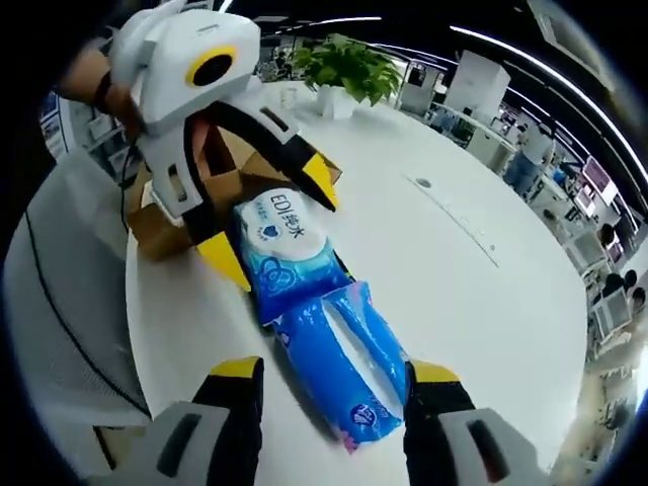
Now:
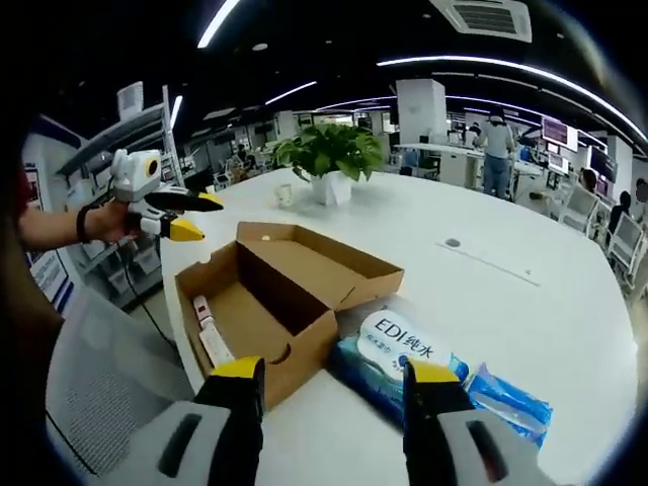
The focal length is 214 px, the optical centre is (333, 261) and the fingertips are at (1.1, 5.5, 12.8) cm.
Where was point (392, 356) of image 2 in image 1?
[262, 223]
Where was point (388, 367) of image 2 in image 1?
[253, 230]
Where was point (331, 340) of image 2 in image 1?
[231, 200]
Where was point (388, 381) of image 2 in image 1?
[247, 243]
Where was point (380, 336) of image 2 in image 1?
[267, 206]
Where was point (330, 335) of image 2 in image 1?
[231, 195]
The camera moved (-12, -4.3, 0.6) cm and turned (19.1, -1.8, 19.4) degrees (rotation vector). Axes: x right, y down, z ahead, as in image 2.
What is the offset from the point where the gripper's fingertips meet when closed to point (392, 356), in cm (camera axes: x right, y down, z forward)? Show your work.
Same point in image 1: (262, 223)
Lens distortion: too large to triangulate
Depth ≈ 19.5 cm
Right of the camera ≈ 6.0 cm
Down from the camera ≈ 9.6 cm
Offset = (right, down, depth) - fingertips = (6.0, 9.6, 19.5) - (1.1, 5.5, 12.8) = (4.9, 4.1, 6.7) cm
Between the fingers? no
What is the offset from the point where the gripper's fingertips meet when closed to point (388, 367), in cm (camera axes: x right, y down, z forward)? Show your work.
Same point in image 1: (253, 230)
Lens distortion: too large to triangulate
Depth ≈ 18.6 cm
Right of the camera ≈ 5.4 cm
Down from the camera ≈ 10.3 cm
Offset = (right, down, depth) - fingertips = (5.4, 10.3, 18.6) - (1.1, 5.5, 12.8) = (4.3, 4.8, 5.8) cm
Between the fingers? no
